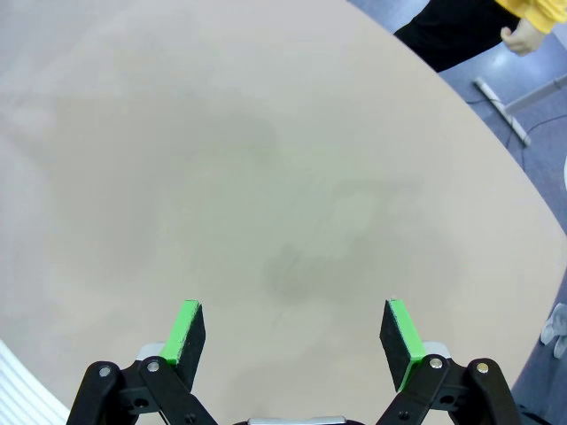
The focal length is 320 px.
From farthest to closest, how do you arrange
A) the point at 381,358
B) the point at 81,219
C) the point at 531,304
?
the point at 531,304
the point at 381,358
the point at 81,219

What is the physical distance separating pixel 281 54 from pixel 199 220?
0.660 ft

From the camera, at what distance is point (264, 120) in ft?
1.027

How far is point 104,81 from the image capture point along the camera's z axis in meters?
0.290

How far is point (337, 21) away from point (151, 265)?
0.350 meters

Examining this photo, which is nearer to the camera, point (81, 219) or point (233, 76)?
point (81, 219)

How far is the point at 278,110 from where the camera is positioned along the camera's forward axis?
317mm

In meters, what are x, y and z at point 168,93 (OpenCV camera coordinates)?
(-0.120, -0.129, 0.300)

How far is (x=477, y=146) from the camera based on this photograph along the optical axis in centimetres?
35.8

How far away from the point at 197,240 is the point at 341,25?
30.4cm

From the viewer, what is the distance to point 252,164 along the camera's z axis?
307 mm

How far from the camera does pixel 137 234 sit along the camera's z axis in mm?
283

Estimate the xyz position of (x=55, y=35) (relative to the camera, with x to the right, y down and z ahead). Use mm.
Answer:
(-291, -231, 284)

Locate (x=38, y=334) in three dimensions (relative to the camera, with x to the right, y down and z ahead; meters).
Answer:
(-0.263, 0.124, 0.254)

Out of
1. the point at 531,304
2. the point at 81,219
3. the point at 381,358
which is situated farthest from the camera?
the point at 531,304

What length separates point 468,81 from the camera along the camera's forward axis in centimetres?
144.5

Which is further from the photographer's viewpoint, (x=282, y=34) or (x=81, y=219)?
(x=282, y=34)

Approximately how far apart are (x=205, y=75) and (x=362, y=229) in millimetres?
229

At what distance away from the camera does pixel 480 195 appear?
13.80 inches

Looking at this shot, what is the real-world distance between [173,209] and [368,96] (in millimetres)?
241

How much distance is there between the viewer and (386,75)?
1.129 ft

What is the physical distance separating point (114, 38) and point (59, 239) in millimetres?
235
